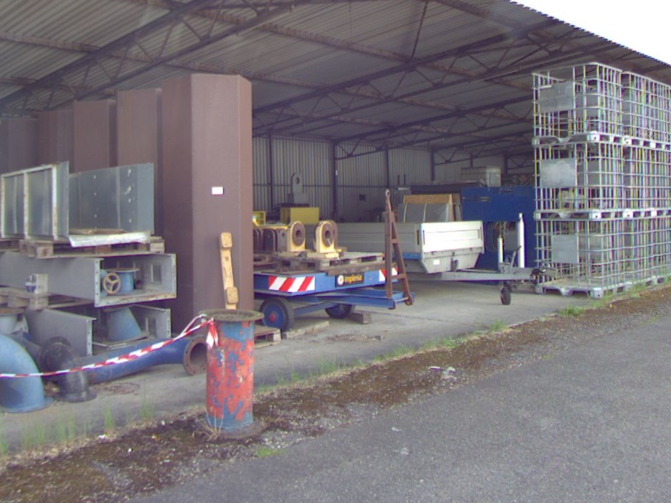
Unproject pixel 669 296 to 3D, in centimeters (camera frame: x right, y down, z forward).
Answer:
(495, 61, 1198)

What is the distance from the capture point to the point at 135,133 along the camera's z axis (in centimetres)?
754

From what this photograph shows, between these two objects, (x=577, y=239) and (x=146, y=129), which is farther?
(x=577, y=239)

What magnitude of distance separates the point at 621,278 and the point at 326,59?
857 cm

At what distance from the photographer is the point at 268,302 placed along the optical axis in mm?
7996

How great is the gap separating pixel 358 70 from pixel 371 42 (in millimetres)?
2547

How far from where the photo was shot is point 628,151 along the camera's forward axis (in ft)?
48.4

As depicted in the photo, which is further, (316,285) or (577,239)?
(577,239)

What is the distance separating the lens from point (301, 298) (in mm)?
8036

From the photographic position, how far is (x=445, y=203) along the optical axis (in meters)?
15.4

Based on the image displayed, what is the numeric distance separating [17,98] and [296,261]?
1285 cm

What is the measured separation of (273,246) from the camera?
8.96m

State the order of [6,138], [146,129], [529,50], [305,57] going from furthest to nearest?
[529,50] > [305,57] > [6,138] > [146,129]

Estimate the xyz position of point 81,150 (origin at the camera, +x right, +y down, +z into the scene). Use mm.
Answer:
(-3047, -1160, 8164)

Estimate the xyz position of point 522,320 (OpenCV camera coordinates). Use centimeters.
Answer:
(218, 78, 921)

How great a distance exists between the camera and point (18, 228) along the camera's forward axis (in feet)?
21.9

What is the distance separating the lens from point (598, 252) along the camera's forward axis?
12728 millimetres

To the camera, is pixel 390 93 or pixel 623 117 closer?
pixel 623 117

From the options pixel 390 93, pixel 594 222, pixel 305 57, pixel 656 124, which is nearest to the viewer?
pixel 594 222

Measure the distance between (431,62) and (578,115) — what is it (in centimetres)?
670

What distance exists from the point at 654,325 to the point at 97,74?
12653 millimetres

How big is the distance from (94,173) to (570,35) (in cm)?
1420

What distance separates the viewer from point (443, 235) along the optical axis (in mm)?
11029
